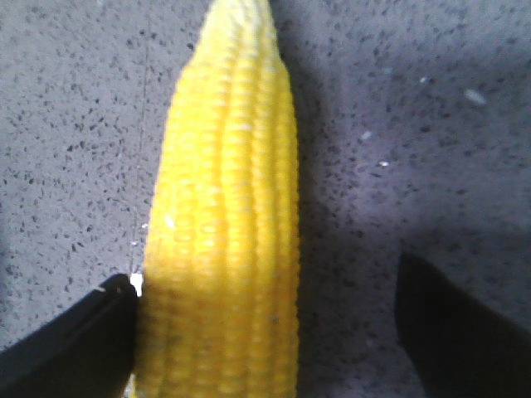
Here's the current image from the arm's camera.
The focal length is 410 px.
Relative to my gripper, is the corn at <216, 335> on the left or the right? That's left.
